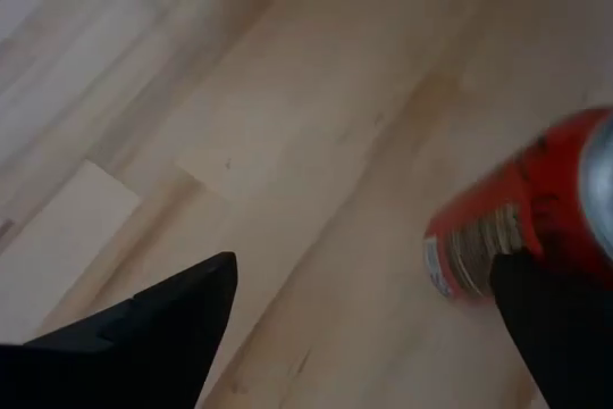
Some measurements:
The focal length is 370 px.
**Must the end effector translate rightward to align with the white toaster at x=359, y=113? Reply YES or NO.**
Not in the image.

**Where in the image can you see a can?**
x=502, y=227

